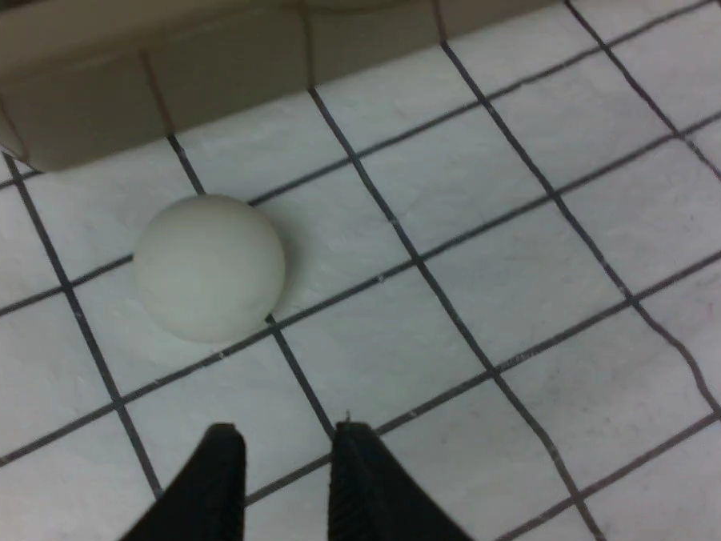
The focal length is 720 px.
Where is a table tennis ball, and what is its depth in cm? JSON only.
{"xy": [207, 250], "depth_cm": 18.3}
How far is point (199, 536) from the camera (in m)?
0.082
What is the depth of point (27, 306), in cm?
21.2
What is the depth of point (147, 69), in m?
0.181
